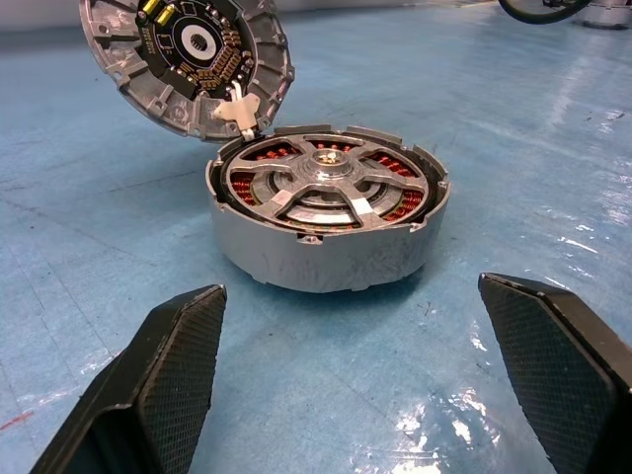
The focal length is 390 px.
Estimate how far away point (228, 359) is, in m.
0.119
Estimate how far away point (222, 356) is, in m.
0.120
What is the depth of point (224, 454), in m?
0.097
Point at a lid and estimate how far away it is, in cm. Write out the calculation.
Pixel: (185, 61)
Endpoints: (103, 70), (293, 70)
Apparent size = 293 - 103 = 190 px
True size ~ 8.3 cm
Distance = focal length * true size / apparent size = 390 * 8.3 / 190 = 17.0 cm
